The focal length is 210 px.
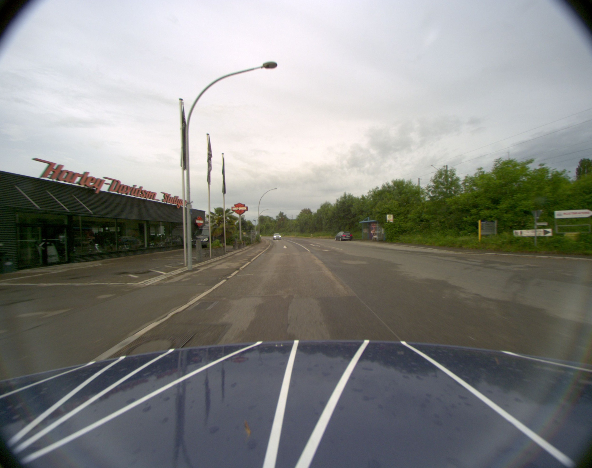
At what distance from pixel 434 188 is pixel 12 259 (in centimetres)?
2996

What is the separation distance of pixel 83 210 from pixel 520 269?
21348 millimetres

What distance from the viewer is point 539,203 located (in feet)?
48.9

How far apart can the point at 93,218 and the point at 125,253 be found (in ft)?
14.5

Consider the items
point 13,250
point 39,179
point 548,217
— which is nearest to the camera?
point 13,250

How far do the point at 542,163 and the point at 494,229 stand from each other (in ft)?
16.2

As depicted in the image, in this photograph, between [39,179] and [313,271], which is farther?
[39,179]

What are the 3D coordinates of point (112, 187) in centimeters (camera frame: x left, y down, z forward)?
(1204, -317, 1357)

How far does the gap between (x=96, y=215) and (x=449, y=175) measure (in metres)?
29.7

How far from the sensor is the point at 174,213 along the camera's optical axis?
20.0m

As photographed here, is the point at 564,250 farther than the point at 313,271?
Yes

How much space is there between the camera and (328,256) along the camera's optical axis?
13.7 meters

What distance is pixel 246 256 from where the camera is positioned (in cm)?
1574

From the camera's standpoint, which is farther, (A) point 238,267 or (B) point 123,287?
(A) point 238,267

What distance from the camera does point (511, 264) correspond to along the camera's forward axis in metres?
9.08

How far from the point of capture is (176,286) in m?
6.82

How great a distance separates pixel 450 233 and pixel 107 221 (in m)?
28.6

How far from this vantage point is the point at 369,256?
12.7 m

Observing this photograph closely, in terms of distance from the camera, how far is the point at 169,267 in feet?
34.6

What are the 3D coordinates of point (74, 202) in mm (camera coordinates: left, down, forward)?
(12374, -1861, 11546)

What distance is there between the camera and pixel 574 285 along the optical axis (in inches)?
220

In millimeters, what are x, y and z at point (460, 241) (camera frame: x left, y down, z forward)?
(-13138, 403, 16695)

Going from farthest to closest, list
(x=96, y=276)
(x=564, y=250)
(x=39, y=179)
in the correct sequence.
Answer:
(x=564, y=250) > (x=39, y=179) > (x=96, y=276)
